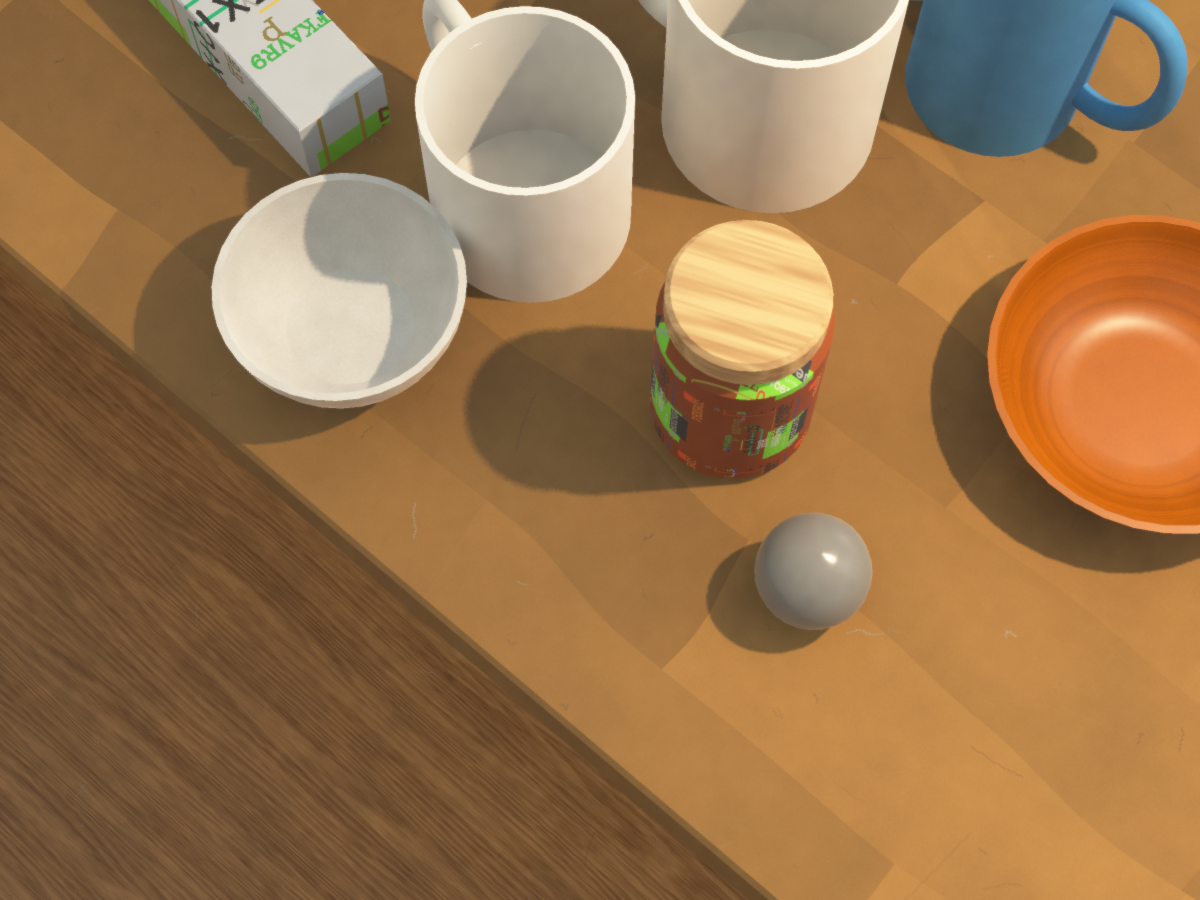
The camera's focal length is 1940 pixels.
In camera coordinates, the mug near [1029, 70] has a depth of 742 mm.
The ball near [813, 571] is at a depth of 689 mm.
Checking pixel [835, 342] against the jar near [740, 348], the farther from the camera turns out to be pixel [835, 342].
The photo places pixel [623, 114] at a depth of 735 mm.
In this photo, of pixel [291, 674] and pixel [321, 308], the one closer to the camera is pixel [321, 308].
Between the jar near [740, 348] and the ball near [813, 571], the distance is 89 mm.
The segment joining the mug near [1029, 70] and pixel [835, 342] has a length of 127 mm.
